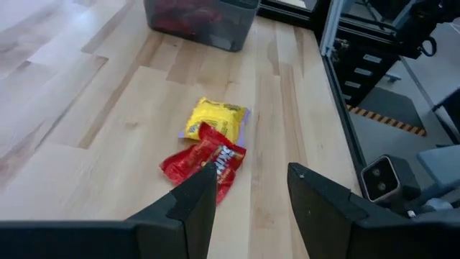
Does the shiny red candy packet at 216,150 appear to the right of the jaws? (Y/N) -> N
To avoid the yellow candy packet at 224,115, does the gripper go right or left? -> right
